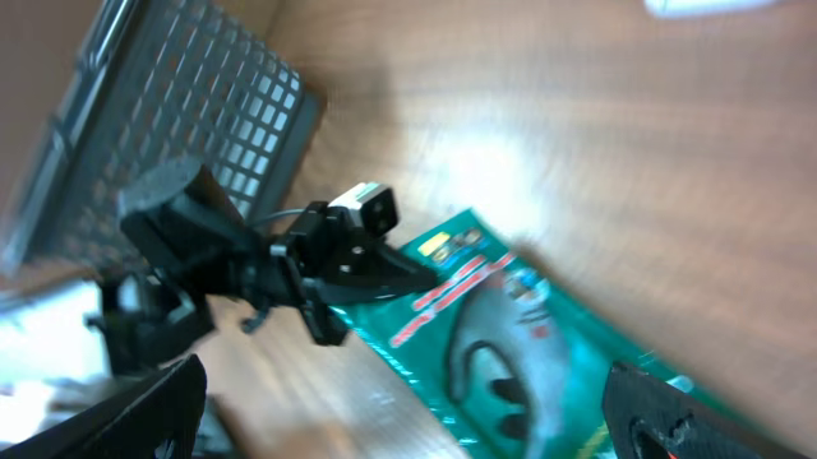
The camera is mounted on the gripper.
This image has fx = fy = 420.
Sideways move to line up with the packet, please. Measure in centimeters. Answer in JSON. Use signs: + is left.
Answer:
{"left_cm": -6.3}
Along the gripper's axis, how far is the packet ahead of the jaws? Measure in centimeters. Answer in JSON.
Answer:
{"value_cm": 14.5}
